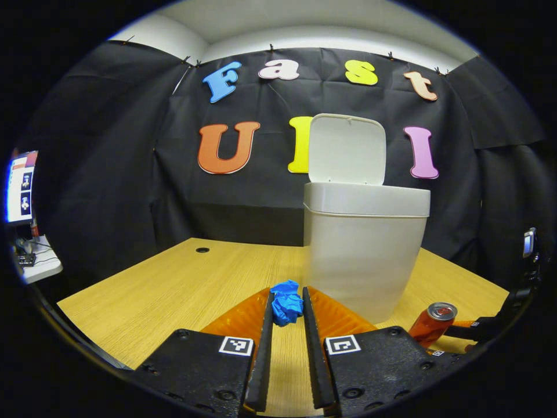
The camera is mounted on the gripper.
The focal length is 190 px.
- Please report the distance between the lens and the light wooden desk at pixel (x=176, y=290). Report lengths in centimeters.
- About 36.8 cm from the camera.
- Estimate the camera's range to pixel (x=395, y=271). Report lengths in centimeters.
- Pixel (x=395, y=271) sits about 23.4 cm away.
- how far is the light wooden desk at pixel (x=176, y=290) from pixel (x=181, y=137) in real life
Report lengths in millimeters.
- roughly 785 mm
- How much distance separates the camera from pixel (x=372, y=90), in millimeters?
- Roughly 670 mm from the viewpoint.
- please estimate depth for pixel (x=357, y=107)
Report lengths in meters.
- 0.703 m or so.
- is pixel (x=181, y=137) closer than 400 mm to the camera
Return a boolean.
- false
